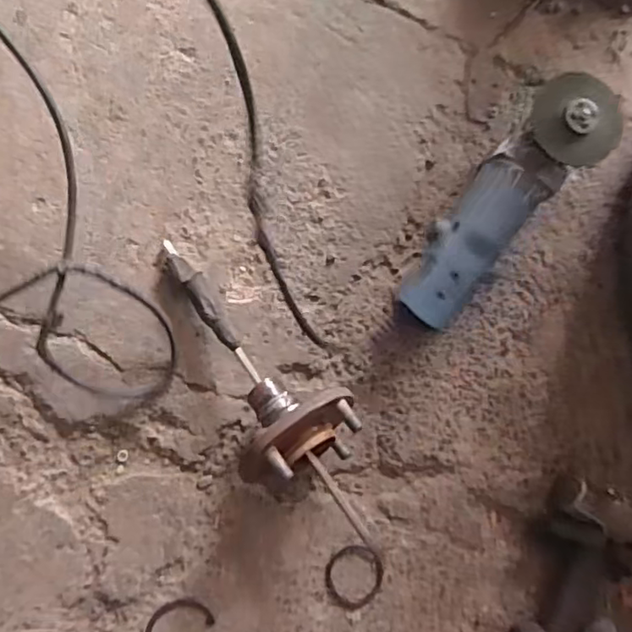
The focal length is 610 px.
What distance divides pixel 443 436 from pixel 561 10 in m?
0.459

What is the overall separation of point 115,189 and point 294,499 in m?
0.335

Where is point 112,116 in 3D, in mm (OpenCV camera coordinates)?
(-191, -188, 540)

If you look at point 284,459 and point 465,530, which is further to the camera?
point 465,530

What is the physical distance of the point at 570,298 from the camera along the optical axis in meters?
0.666

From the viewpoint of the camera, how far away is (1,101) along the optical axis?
0.511m

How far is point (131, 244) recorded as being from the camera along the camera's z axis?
0.544 metres

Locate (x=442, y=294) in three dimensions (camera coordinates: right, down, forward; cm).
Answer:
(10.9, -2.1, 57.1)

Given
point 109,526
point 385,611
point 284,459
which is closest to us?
point 284,459

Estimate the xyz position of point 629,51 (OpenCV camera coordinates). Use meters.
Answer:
(0.327, -0.284, 0.686)

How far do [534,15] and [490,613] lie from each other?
0.604m

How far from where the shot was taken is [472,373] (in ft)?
2.091

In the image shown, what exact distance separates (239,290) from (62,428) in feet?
0.674

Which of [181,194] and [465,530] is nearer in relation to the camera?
[181,194]

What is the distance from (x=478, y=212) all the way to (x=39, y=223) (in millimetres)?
402

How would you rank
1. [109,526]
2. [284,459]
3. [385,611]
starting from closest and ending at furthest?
[284,459] < [109,526] < [385,611]

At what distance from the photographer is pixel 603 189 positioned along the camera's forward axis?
68.2 centimetres

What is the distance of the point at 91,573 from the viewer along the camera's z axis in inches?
21.21

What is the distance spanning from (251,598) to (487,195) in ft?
1.410

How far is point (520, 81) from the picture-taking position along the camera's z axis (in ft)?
2.133

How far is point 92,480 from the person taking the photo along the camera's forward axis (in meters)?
0.544

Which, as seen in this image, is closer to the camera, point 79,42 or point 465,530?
point 79,42

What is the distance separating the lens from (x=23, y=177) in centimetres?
51.6
